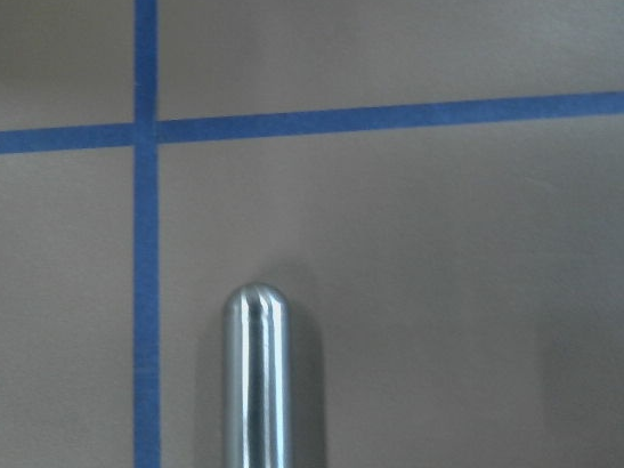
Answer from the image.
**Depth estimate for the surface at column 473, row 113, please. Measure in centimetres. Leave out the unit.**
21.3

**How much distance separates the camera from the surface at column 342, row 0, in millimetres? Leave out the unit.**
220

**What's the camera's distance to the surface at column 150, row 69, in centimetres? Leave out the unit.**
21.5

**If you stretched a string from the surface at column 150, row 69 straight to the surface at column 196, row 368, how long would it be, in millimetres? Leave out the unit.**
121

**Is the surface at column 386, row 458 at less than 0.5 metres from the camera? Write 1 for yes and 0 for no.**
1

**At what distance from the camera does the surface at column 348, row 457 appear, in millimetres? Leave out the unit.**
191

